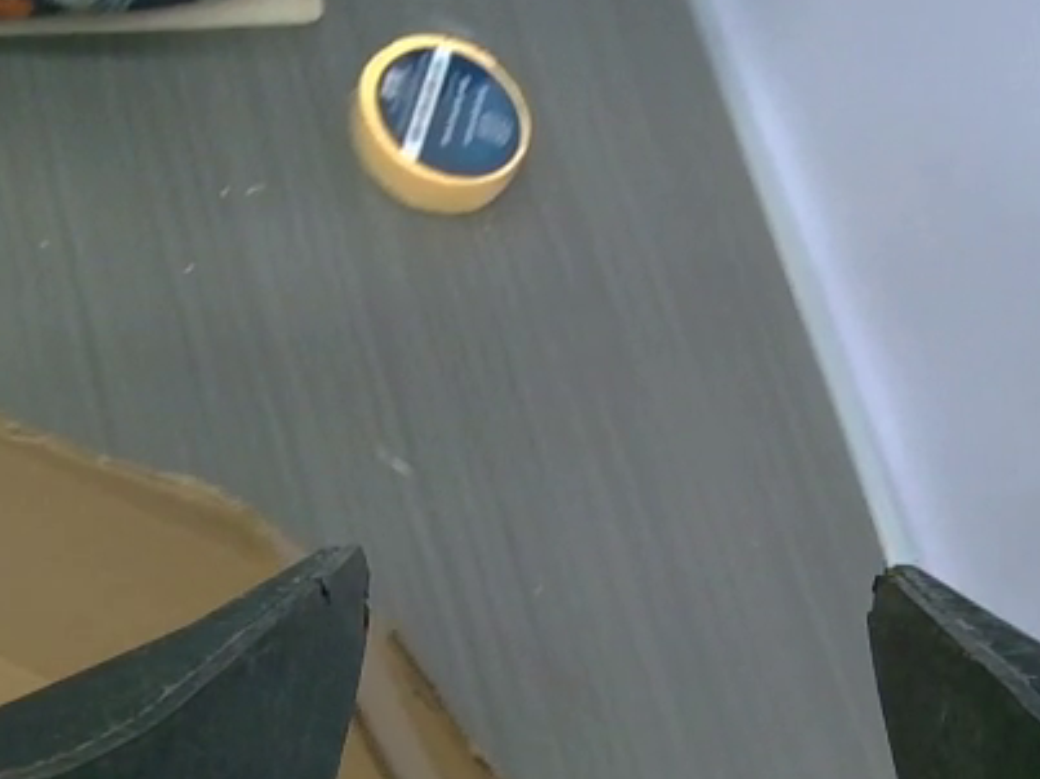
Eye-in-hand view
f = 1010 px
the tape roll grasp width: 11.0 centimetres
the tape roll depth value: 62.6 centimetres
